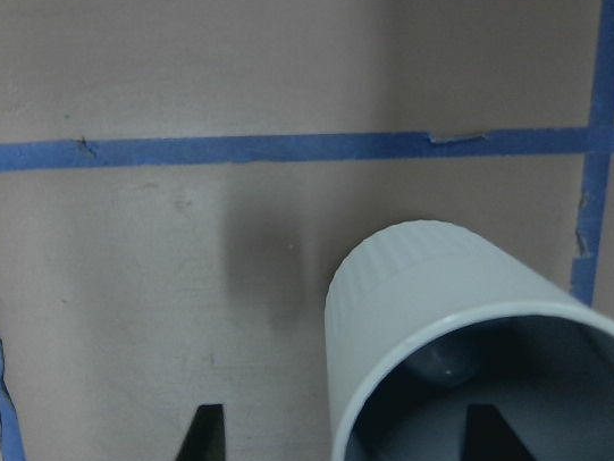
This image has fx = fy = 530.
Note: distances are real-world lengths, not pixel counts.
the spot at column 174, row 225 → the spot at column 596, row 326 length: 145mm
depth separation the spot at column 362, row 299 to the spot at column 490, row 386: 54mm
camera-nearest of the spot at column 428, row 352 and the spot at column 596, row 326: the spot at column 596, row 326
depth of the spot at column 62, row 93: 190mm
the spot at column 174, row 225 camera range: 203mm
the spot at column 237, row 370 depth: 219mm
